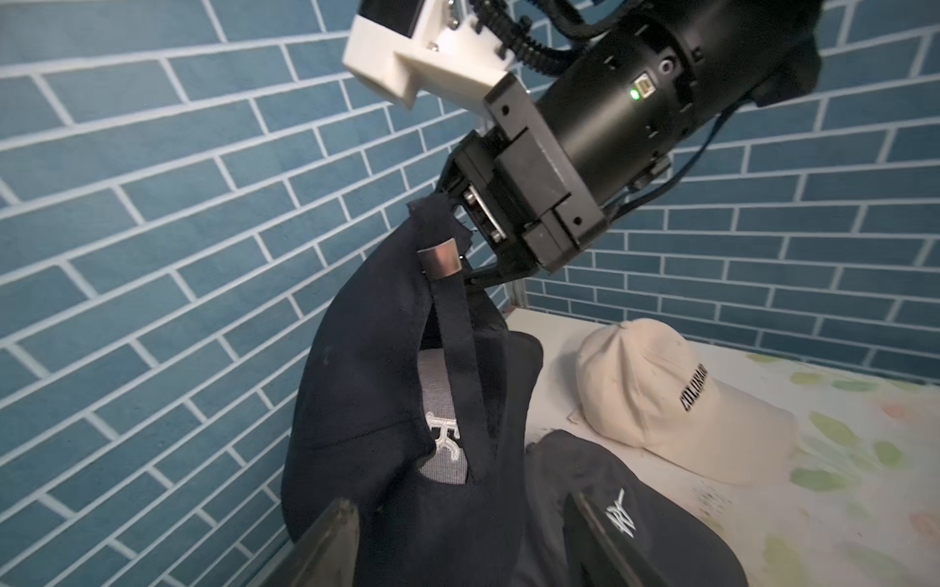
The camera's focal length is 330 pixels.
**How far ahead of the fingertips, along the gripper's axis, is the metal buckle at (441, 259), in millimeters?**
Around 81 mm forward.

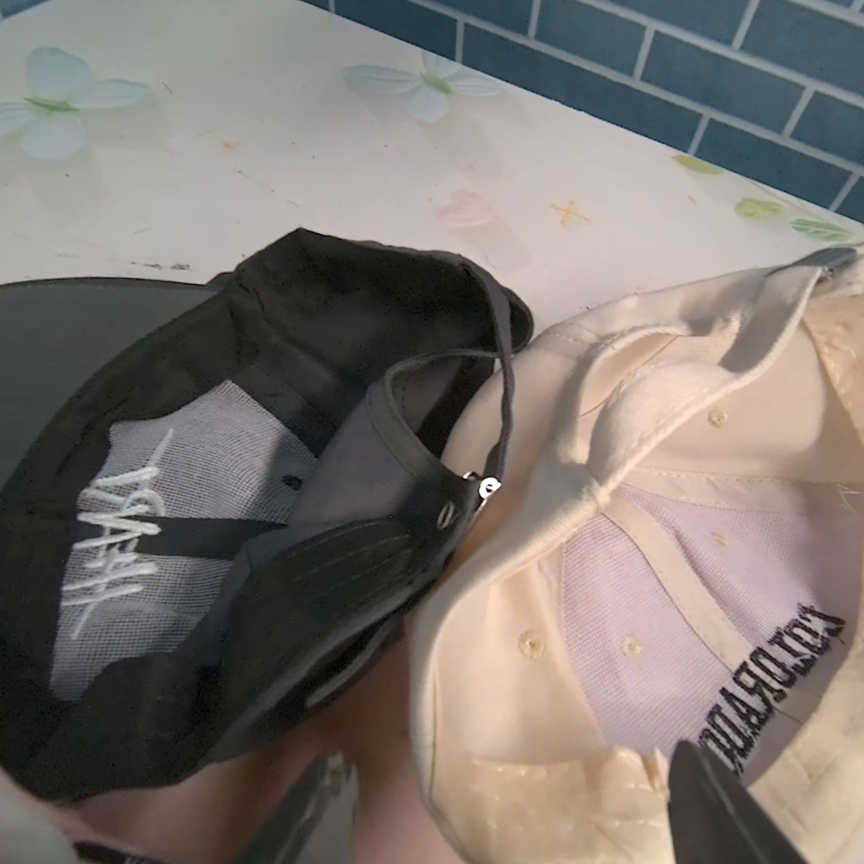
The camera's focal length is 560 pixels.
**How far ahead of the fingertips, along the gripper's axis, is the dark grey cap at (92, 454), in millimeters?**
Around 118 mm forward.

